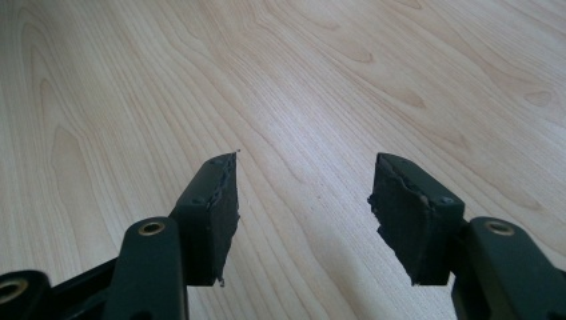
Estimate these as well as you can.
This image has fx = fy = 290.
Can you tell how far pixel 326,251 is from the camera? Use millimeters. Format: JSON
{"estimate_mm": 158}
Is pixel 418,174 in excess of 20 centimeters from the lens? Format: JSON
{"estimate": false}
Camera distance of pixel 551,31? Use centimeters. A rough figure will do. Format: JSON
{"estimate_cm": 20}
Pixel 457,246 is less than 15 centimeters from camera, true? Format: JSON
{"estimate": true}
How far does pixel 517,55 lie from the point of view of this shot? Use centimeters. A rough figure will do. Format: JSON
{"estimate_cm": 19}
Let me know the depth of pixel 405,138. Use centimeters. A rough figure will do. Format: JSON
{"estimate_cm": 18}
